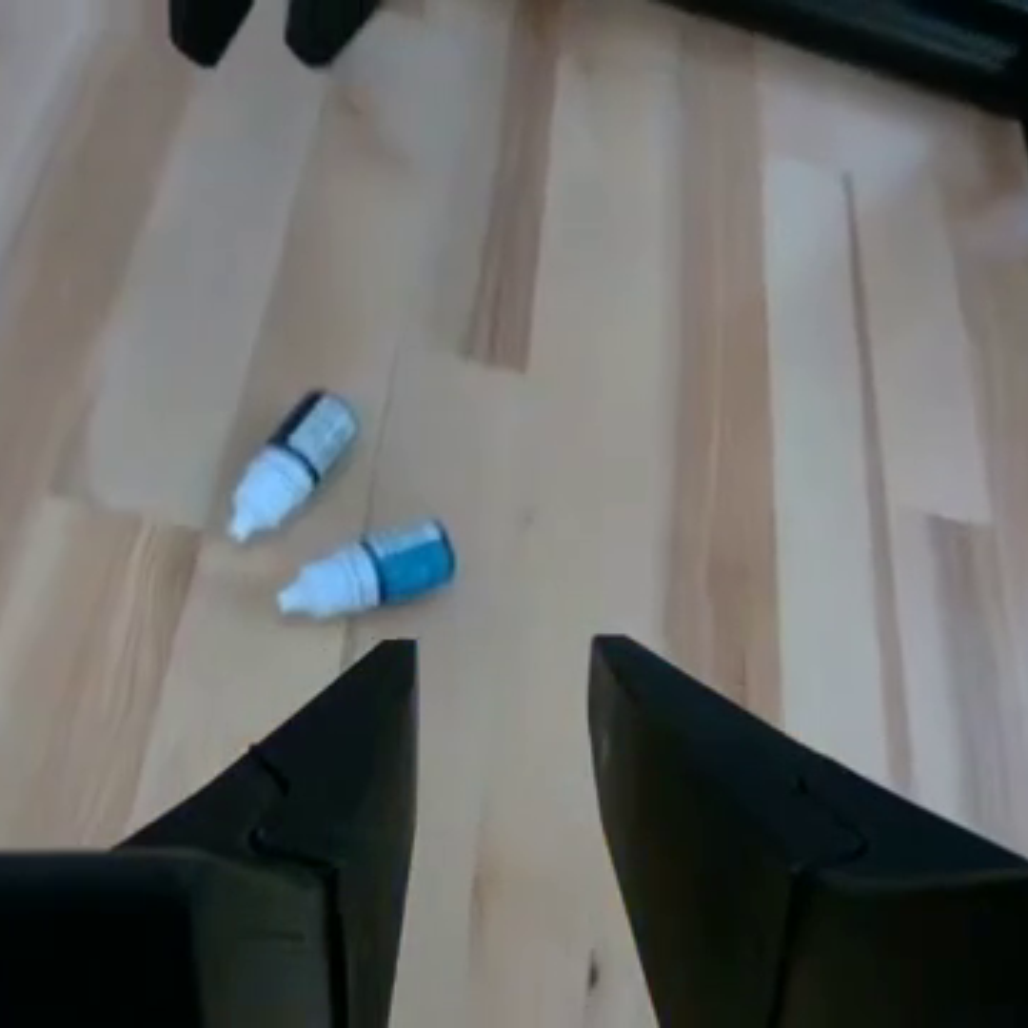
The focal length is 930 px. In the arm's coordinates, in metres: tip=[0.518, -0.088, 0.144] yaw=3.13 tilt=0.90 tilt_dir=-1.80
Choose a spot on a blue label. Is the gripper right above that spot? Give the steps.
Blue label: pixel (409, 552)
Spot straight below the gripper: (325, 874)
Gap right in the picture ≈ 0.015 m
Gap up in the picture ≈ 0.078 m
Picture right, in the arm's axes = (cos(yaw), sin(yaw)) = (cos(3.13), sin(3.13)) = (-1.000, 0.012)
Picture up, in the arm's axes = (-sin(yaw), cos(yaw)) = (-0.012, -1.000)
Move = gap right * picture right + gap up * picture up = 0.015 * (-1.000, 0.012) + 0.078 * (-0.012, -1.000) = (-0.016, -0.078) m
Target = tip + move = (0.518, -0.088) + (-0.016, -0.078) = (0.502, -0.166) m
Distance to move = sqrt((-0.016)^2 + (-0.078)^2) = 0.080 m
Lined up (within 0.02 m)? 0.080 >= 0.02, so no
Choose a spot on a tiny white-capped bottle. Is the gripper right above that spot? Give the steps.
Tiny white-capped bottle: pixel (309, 444)
Spot straight below the gripper: (325, 874)
Gap right in the picture ≈ -0.014 m
Gap up in the picture ≈ 0.108 m
Picture right, in the arm's axes = (cos(yaw), sin(yaw)) = (cos(3.13), sin(3.13)) = (-1.000, 0.012)
Picture up, in the arm's axes = (-sin(yaw), cos(yaw)) = (-0.012, -1.000)
Move = gap right * picture right + gap up * picture up = -0.014 * (-1.000, 0.012) + 0.108 * (-0.012, -1.000) = (0.013, -0.108) m
Target = tip + move = (0.518, -0.088) + (0.013, -0.108) = (0.531, -0.196) m
Distance to move = sqrt(0.013^2 + (-0.108)^2) = 0.109 m
Lined up (within 0.02 m)? 0.109 >= 0.02, so no
